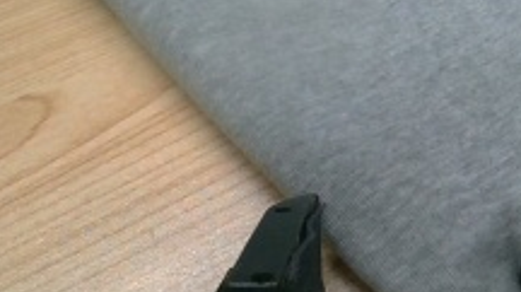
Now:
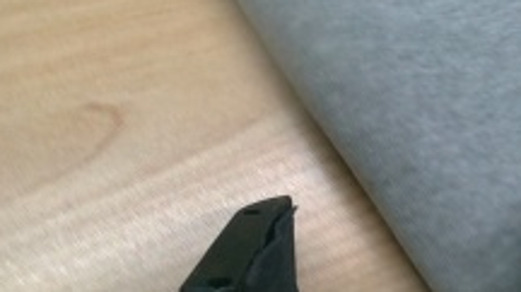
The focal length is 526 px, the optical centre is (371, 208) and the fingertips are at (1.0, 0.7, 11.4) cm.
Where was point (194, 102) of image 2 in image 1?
[114, 80]
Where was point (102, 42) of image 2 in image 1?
[31, 43]
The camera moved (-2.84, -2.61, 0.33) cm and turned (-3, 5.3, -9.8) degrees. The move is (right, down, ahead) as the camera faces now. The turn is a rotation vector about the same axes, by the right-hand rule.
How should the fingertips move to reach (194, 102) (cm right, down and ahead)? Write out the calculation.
Same point in image 1: (114, 80)
Lens distortion: small
Without the rotation = (114, 80) rotated by (3, -5.3, 9.8) degrees = (76, -6)
Shift in x = 76 - 194 = -118 px
Pixels from centre = 76 - 371 = -295 px
Depth = (focal length · move right - pixels from centre · move ahead) / shift = (526 · (-2.84) - (-295) · 0.33) / (-118) = (-1493.84 - (-97.35)) / (-118) = -1396.49 / (-118) = 11.8 cm
Right of the camera = (x - centre x) · depth / focal length = (194 - 371) · 11.8 / 526 = -4.0 cm
Down from the camera = (y - centre y) · depth / focal length = (102 - 208) · 11.8 / 526 = -2.4 cm
Offset = (right, down, depth) - fingertips = (-4.0, -2.4, 11.8) - (1.0, 0.7, 11.4) = (-5.0, -3.1, 0.4) cm
Between the fingers? no
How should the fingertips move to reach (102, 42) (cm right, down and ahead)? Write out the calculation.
Same point in image 1: (31, 43)
Lens distortion: small
Without the rotation = (31, 43) rotated by (3, -5.3, 9.8) degrees = (-11, -65)
Shift in x = -11 - 102 = -113 px
Pixels from centre = -11 - 371 = -382 px
Depth = (focal length · move right - pixels from centre · move ahead) / shift = (526 · (-2.84) - (-382) · 0.33) / (-113) = (-1493.84 - (-126.06)) / (-113) = -1367.78 / (-113) = 12.1 cm
Right of the camera = (x - centre x) · depth / focal length = (102 - 371) · 12.1 / 526 = -6.2 cm
Down from the camera = (y - centre y) · depth / focal length = (42 - 208) · 12.1 / 526 = -3.8 cm
Offset = (right, down, depth) - fingertips = (-6.2, -3.8, 12.1) - (1.0, 0.7, 11.4) = (-7.2, -4.5, 0.7) cm
Between the fingers? no
